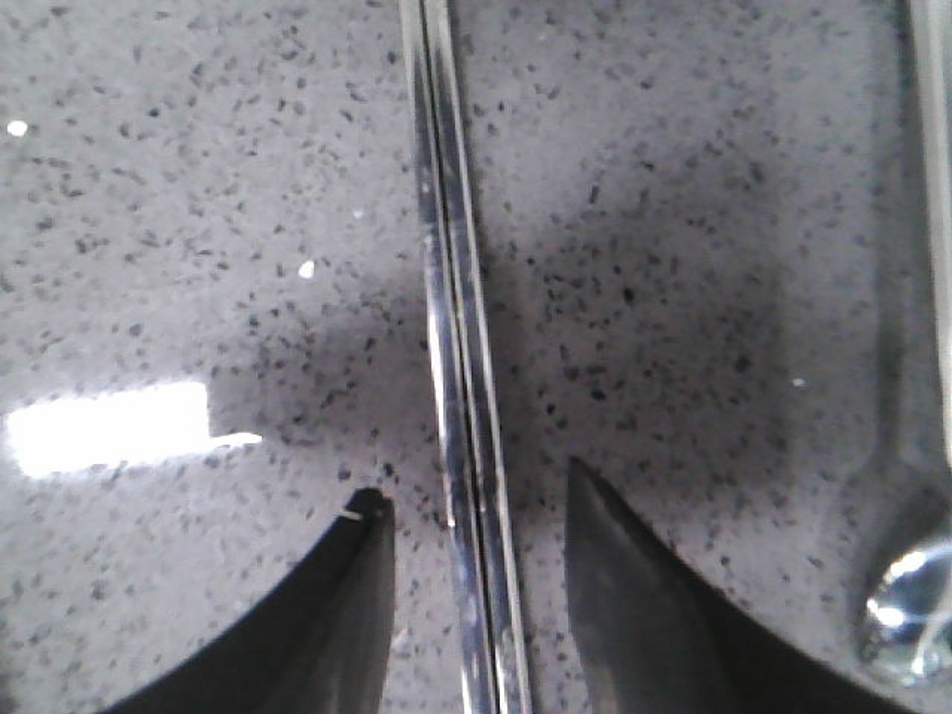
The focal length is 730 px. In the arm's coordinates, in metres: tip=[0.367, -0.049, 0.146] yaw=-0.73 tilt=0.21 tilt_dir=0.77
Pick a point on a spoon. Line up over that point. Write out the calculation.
Spoon: pixel (908, 616)
Spot straight below the gripper: (485, 475)
Offset right in the image ≈ 0.089 m
Offset up in the image ≈ -0.035 m
Image right, in the arm's axes = (cos(yaw), sin(yaw)) = (cos(-0.73), sin(-0.73)) = (0.745, -0.667)
Image up, in the arm's axes = (-sin(yaw), cos(yaw)) = (0.667, 0.745)
Move = offset right * image right + offset up * image up = 0.089 * (0.745, -0.667) + (-0.035) * (0.667, 0.745) = (0.043, -0.085) m
New position = tip + move = (0.367, -0.049) + (0.043, -0.085) = (0.410, -0.134) m
Distance to move = sqrt(0.043^2 + (-0.085)^2) = 0.095 m
Already lined up (within 0.02 m)? 0.095 >= 0.02, so no
